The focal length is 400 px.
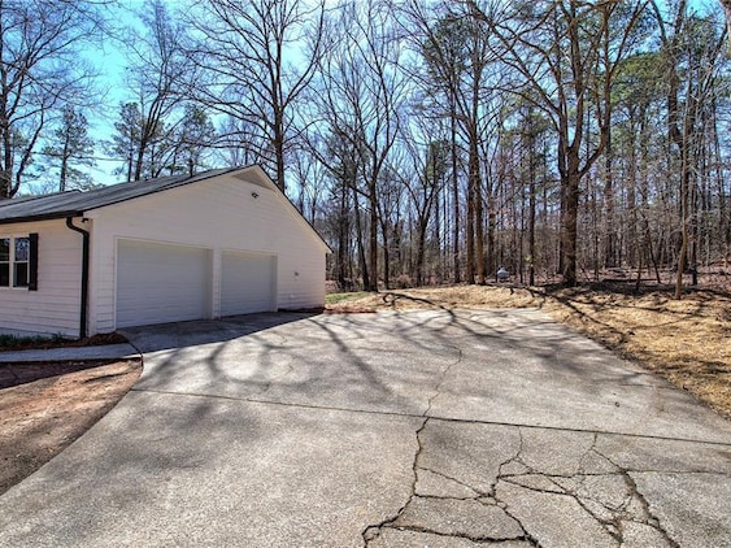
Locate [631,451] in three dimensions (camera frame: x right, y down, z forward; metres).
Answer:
(2.04, 1.36, 3.03)

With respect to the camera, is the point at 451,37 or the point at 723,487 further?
the point at 451,37

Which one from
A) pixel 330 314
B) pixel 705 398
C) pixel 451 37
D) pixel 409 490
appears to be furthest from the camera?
pixel 451 37

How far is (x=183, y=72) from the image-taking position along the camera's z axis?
19298mm

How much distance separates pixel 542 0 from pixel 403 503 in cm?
969

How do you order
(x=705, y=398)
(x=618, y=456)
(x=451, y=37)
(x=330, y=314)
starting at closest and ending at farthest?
(x=618, y=456) < (x=705, y=398) < (x=330, y=314) < (x=451, y=37)

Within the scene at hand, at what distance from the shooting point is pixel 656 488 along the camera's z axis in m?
2.50

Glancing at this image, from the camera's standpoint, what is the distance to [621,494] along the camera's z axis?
244 cm

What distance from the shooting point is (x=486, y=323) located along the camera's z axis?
954 centimetres

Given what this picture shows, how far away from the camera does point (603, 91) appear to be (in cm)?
1395

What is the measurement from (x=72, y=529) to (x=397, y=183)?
94.7 ft

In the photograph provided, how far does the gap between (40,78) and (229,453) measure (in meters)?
6.98

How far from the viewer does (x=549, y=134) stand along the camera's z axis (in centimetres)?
1953

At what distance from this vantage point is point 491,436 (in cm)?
331

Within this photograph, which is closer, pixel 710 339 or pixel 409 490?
pixel 409 490

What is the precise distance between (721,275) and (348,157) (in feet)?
61.0

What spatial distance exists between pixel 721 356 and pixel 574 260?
347 inches

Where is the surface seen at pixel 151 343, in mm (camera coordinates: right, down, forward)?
(-3867, 1256, 7380)

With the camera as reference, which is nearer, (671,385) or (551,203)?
(671,385)

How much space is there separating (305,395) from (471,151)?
614 inches

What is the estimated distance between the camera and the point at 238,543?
2042 millimetres

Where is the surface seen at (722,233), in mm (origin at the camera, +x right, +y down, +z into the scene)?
(11039, -1264, 12175)

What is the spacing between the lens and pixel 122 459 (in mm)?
3000
